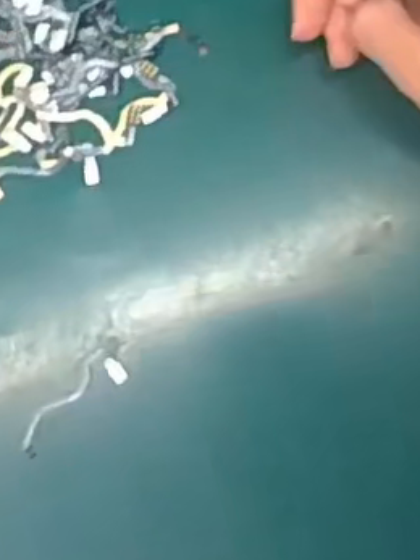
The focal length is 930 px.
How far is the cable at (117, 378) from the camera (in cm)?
38.8
